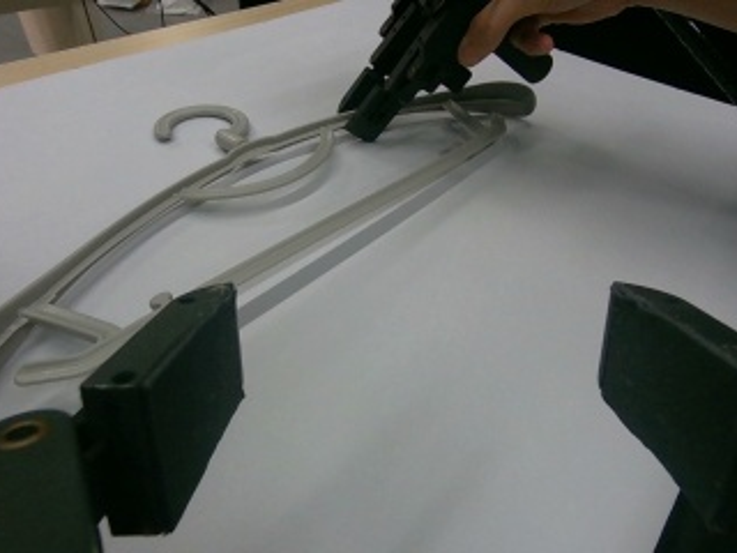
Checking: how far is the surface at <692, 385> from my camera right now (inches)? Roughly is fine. About 3 inches from the camera.
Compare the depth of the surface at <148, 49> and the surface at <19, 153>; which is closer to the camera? The surface at <19, 153> is closest.
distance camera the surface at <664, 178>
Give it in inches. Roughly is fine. It's roughly 15 inches from the lens.
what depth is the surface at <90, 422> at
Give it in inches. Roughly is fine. Its depth is about 3 inches.
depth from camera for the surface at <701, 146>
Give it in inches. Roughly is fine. It's roughly 16 inches from the lens.
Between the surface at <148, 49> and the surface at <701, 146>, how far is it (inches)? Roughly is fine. That's roughly 20 inches.
